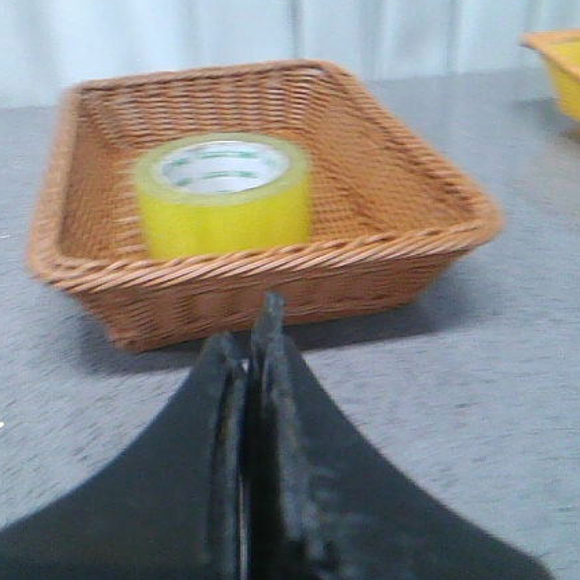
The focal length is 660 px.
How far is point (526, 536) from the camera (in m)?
0.247
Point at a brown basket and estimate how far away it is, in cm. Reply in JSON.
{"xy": [396, 212], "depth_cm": 41.8}
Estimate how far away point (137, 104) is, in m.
0.581
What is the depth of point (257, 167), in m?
0.439
